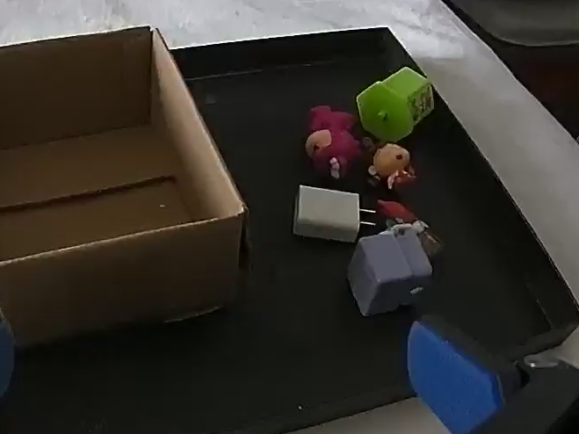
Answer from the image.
From the camera's view, does the cardboard box located at (104, 210) sit to the right or to the left of the green toy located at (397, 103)?

left

Is the green toy narrow enough to be grasped by fingers that can open only to 10 centimetres? Write 1 for yes and 0 for no.

1

In camera terms, the target is the green toy located at (397, 103): what left/right, up/down and forward/back move should the small figurine located at (334, 147) make to get there?

right by 5.6 centimetres, up by 3.6 centimetres, forward by 1.9 centimetres

In this photo, which way must the cardboard box located at (104, 210) travel vertically to reach the green toy: up or down?

up

